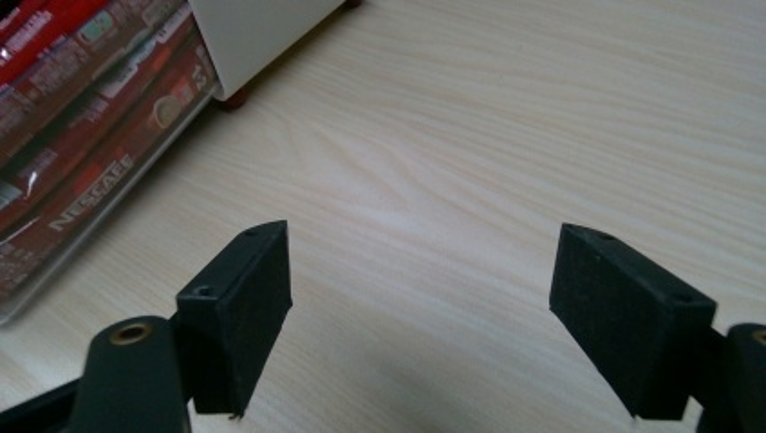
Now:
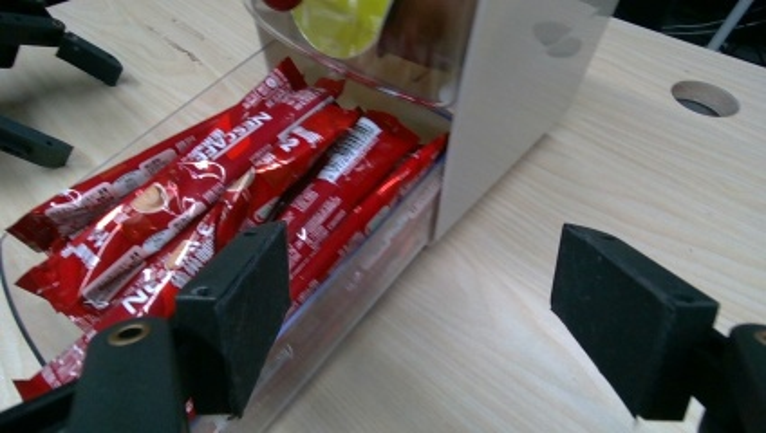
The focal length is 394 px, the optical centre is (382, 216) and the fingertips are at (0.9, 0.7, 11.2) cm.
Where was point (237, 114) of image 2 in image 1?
out of view
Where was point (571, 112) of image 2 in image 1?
out of view
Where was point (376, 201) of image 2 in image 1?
[87, 6]
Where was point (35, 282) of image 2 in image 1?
out of view
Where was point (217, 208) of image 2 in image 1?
out of view
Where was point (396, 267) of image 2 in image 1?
[176, 119]
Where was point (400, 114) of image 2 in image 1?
out of view
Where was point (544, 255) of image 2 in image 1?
[360, 101]
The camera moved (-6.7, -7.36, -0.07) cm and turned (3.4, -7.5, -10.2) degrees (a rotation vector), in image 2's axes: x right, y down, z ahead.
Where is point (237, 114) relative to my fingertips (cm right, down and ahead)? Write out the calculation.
Same point in image 1: out of view, so can't triangulate
Depth by eye ≈ 19.0 cm
Right of the camera = (x − centre x) × depth / focal length = (237 − 382) × 19.0 / 394 = -7.0 cm
Down from the camera = (y − centre y) × depth / focal length = (114 − 216) × 19.0 / 394 = -4.9 cm
Offset = (right, down, depth) − fingertips = (-7.0, -4.9, 19.0) − (0.9, 0.7, 11.2) = (-7.9, -5.6, 7.8) cm
Would the fingertips close on that exact spot? no
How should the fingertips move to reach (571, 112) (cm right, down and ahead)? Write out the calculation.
Same point in image 1: out of view, so can't triangulate
Depth by eye ≈ 30.6 cm
Right of the camera = (x − centre x) × depth / focal length = (571 − 382) × 30.6 / 394 = 14.7 cm
Down from the camera = (y − centre y) × depth / focal length = (112 − 216) × 30.6 / 394 = -8.1 cm
Offset = (right, down, depth) − fingertips = (14.7, -8.1, 30.6) − (0.9, 0.7, 11.2) = (13.8, -8.8, 19.4) cm
Would the fingertips close on that exact spot? no
